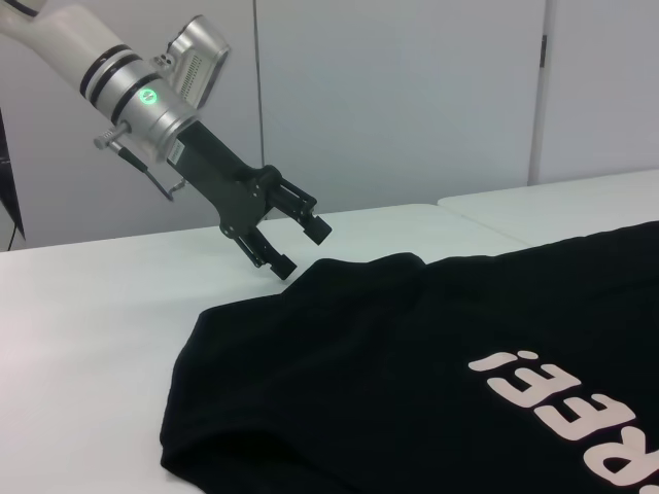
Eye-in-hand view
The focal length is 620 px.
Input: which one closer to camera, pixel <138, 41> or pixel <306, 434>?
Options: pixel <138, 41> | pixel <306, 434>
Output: pixel <306, 434>
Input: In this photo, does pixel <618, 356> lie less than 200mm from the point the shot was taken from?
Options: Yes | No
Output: No
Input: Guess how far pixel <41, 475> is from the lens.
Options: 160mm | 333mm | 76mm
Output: 333mm
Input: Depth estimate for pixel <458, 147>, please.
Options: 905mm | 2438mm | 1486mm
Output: 905mm
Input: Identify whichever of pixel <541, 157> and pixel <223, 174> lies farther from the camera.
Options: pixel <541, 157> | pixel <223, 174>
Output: pixel <541, 157>
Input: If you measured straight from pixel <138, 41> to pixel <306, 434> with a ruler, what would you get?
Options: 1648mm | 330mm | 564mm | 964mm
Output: 564mm
